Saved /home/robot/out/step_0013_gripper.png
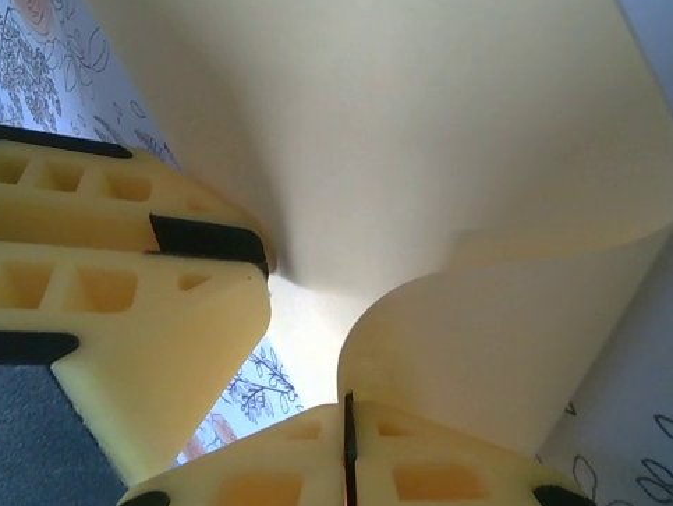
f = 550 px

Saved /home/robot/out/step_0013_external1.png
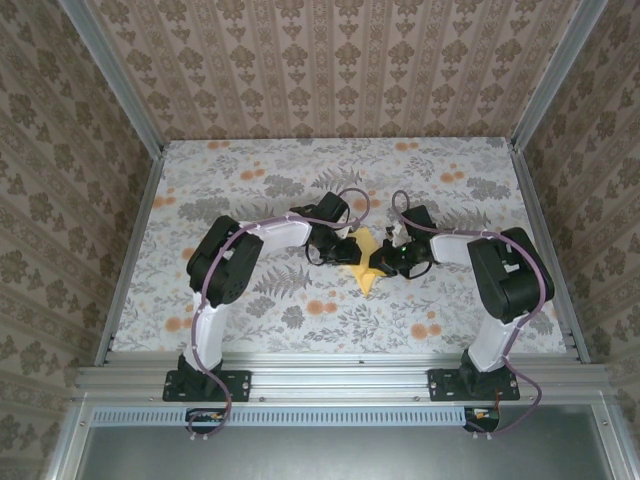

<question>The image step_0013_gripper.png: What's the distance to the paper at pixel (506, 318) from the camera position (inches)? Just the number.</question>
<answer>2.9</answer>
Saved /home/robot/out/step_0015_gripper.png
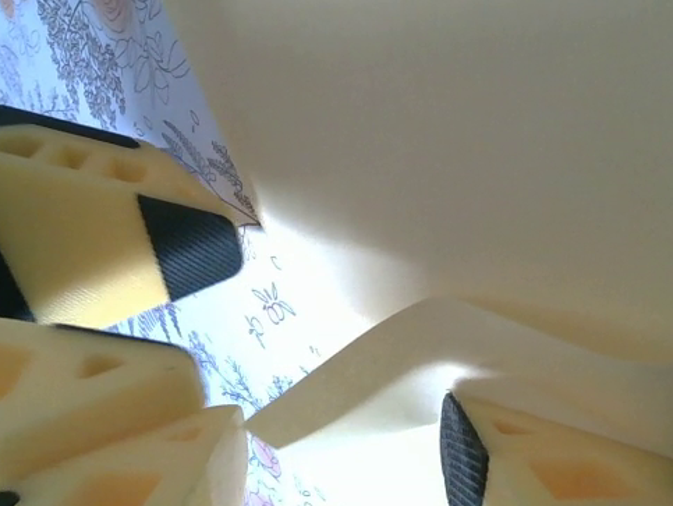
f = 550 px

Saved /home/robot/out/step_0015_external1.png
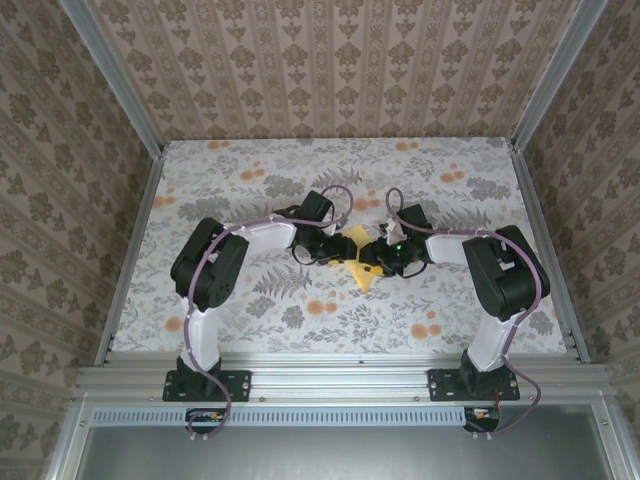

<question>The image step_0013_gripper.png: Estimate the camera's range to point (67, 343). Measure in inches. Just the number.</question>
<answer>3.0</answer>
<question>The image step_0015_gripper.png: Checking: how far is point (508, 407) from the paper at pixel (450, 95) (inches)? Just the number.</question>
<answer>1.9</answer>
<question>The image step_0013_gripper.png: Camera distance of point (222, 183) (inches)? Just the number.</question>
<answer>4.7</answer>
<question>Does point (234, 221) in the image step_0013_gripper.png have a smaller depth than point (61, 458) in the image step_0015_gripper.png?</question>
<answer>No.</answer>
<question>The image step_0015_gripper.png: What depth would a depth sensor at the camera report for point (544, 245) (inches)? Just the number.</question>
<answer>2.8</answer>
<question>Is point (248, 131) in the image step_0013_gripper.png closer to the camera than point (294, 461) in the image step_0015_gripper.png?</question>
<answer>Yes.</answer>
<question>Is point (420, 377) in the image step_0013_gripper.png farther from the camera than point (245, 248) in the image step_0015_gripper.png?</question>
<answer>No.</answer>
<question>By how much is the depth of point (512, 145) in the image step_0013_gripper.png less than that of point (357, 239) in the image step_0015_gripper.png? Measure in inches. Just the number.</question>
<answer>1.6</answer>
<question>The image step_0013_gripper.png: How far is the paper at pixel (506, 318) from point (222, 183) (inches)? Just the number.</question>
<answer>2.8</answer>
